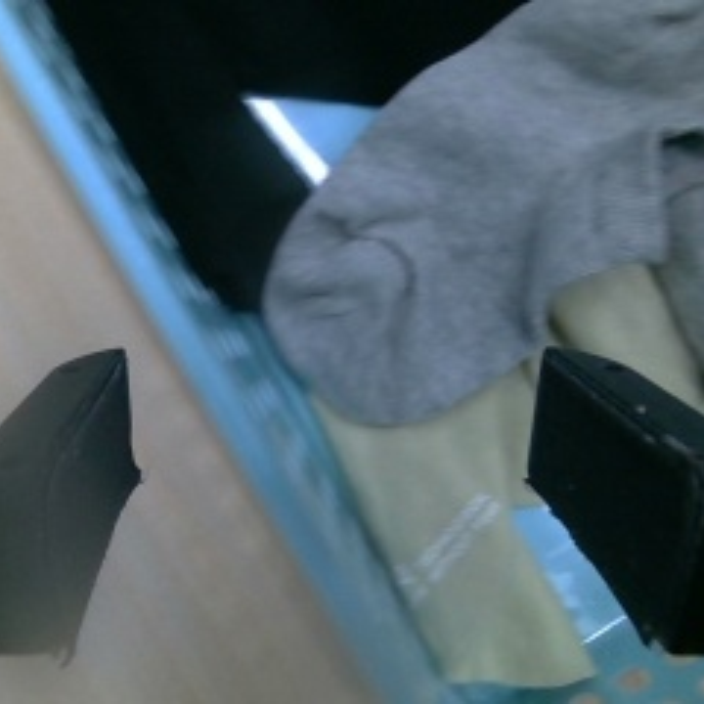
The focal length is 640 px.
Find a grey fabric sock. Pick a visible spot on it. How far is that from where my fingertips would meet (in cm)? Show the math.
Where the fingertips would meet: at (325, 388), depth ≈ 11.2 cm
Grey fabric sock: at (488, 198), depth ≈ 17.8 cm
Forward = object depth − fingertip depth = 17.8 − 11.2 = 6.6 cm
Right of the fingertips ≈ 5.1 cm
Down from the fingertips ≈ -4.9 cm
Distance = √(forward² + right² + down²) = √(6.6² + 5.1² + (-4.9)²) = 9.7 cm
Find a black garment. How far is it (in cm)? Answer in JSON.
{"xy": [174, 54], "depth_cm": 18.2}
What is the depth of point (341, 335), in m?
0.18
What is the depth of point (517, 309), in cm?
18.0
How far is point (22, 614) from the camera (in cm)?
6.9
